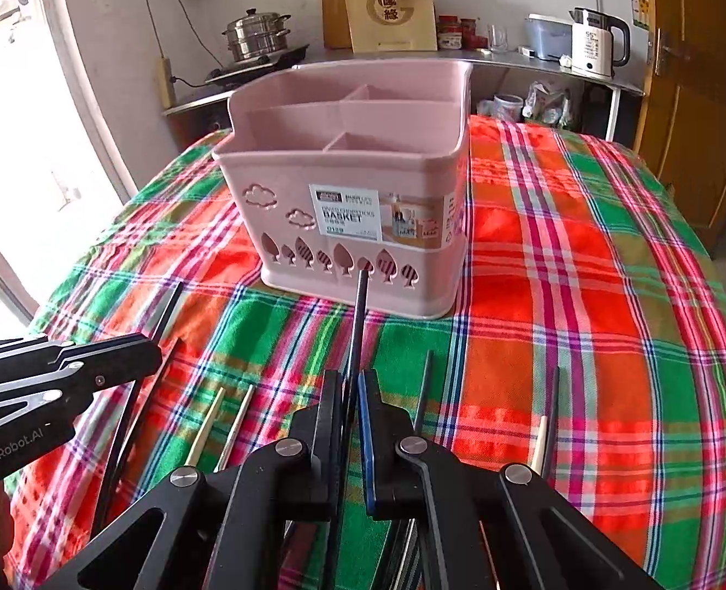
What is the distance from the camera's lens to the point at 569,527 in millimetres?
48

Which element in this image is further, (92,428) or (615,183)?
(615,183)

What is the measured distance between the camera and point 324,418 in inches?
3.54

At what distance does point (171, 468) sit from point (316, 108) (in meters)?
0.234

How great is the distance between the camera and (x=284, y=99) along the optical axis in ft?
0.711

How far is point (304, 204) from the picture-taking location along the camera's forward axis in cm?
18.3

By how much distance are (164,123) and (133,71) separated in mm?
296

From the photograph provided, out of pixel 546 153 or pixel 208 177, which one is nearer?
pixel 546 153

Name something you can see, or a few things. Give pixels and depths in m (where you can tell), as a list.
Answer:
- black chopstick (361, 312)
- pink divided chopstick basket (349, 186): 0.163 m

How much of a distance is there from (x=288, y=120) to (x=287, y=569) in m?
0.256

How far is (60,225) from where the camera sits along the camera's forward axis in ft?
7.040

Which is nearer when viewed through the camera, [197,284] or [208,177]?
[197,284]

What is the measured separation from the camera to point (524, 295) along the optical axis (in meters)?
0.211

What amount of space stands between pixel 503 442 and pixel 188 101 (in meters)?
1.496

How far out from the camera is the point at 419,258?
0.183m

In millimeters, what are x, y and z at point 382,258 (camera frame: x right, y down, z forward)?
(11, -21, 195)

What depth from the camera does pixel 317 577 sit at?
0.117 meters

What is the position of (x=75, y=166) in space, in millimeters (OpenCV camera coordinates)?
(-1331, -608, 1052)
